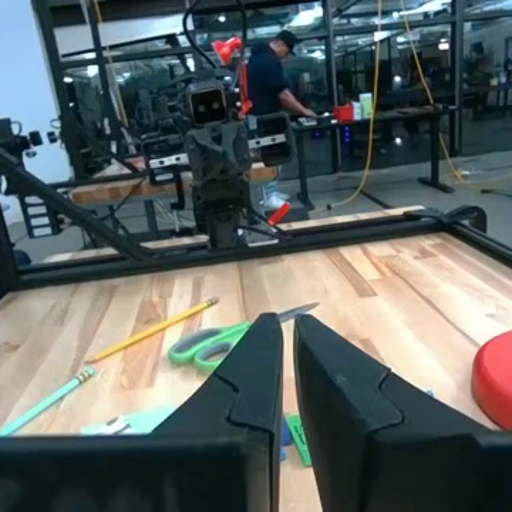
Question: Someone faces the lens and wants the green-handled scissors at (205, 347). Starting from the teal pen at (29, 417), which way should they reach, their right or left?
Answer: Left.

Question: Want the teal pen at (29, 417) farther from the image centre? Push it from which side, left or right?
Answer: Right.

